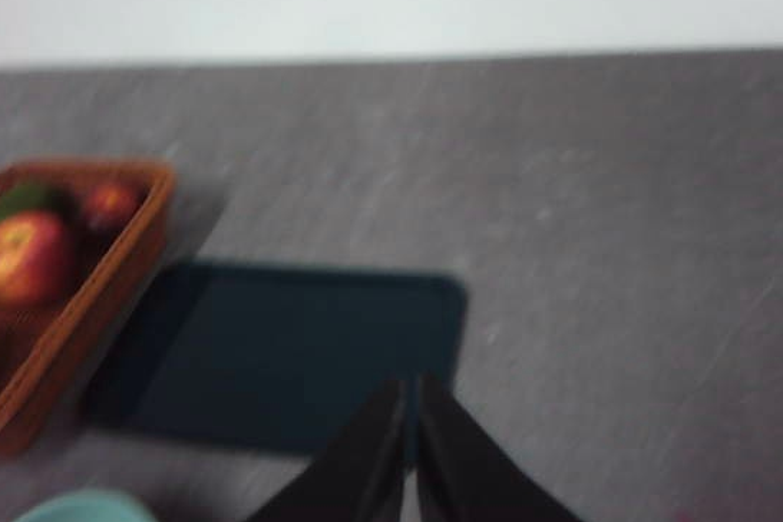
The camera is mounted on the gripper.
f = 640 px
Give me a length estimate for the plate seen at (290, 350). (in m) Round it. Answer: Around 0.27 m, longest side.
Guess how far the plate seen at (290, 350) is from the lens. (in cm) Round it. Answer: Looks like 48 cm.
